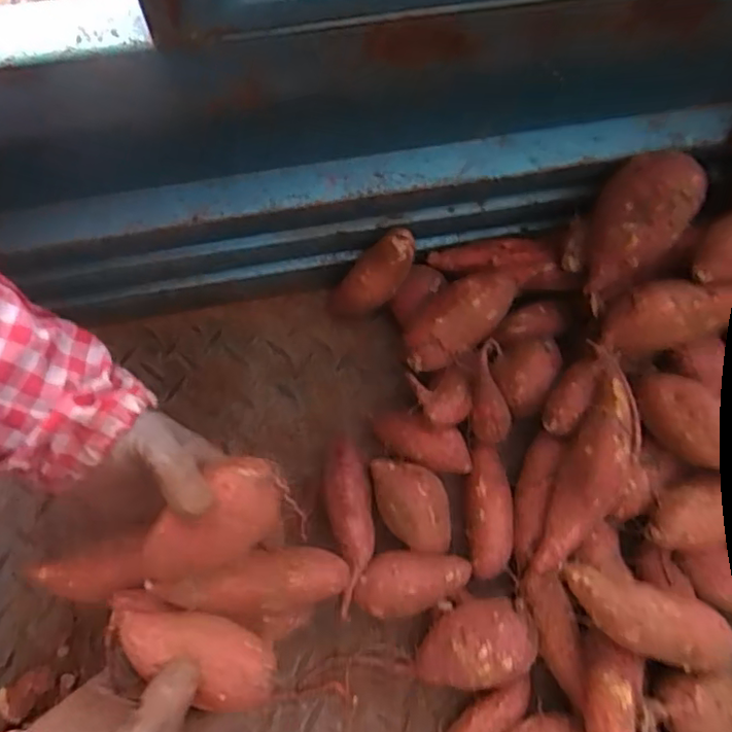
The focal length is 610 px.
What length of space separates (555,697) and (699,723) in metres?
0.095

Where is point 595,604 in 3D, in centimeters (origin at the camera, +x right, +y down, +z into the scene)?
(15.6, 16.2, 41.7)

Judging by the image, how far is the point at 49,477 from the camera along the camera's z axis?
1.188 feet

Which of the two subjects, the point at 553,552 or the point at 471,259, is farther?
the point at 471,259

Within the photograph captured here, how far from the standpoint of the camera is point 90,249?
0.460 metres

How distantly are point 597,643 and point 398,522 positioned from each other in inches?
6.48

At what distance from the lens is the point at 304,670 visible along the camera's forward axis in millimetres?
480

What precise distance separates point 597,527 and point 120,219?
0.426 m

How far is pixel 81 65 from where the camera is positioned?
11.73 inches

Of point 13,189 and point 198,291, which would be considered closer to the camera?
point 13,189

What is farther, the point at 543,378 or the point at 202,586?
the point at 543,378

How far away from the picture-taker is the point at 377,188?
1.517ft

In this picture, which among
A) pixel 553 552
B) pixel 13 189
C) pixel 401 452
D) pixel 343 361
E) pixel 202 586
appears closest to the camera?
pixel 202 586

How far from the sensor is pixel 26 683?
18.40 inches

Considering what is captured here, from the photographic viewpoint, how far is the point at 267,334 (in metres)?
0.569

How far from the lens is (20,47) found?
293mm

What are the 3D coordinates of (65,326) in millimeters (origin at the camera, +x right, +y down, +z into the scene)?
(-180, -23, 368)

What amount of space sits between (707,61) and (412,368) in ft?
0.975

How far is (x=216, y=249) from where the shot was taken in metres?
0.497

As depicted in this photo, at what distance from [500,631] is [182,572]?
0.229 metres

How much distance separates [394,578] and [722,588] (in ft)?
0.844

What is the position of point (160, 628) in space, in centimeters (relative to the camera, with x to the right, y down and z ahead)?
(-11.8, 15.0, 35.2)

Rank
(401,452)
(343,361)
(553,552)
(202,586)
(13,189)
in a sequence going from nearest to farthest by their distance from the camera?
(202,586) < (13,189) < (553,552) < (401,452) < (343,361)
